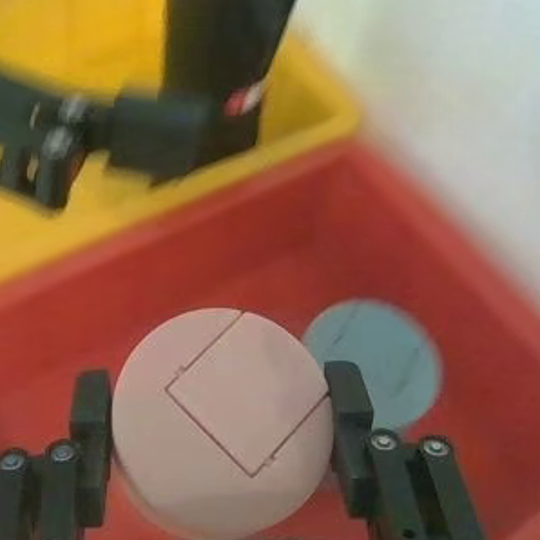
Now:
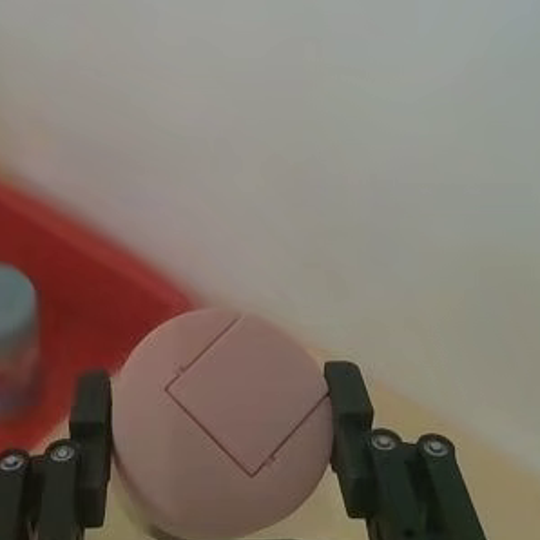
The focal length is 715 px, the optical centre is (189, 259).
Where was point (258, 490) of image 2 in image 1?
moved
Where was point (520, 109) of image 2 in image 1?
out of view
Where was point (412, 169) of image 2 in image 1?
out of view
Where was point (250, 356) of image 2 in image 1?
moved
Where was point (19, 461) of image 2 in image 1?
on the gripper
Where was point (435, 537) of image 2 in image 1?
on the gripper
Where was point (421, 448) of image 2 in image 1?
on the gripper
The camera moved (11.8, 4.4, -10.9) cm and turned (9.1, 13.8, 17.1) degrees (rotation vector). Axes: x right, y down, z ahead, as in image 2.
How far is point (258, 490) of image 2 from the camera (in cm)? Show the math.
In image 1: it moved, so can't triangulate
Depth by eye ≈ 15.3 cm
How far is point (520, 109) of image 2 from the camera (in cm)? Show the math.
In image 1: out of view, so can't triangulate
Depth by eye ≈ 24.9 cm
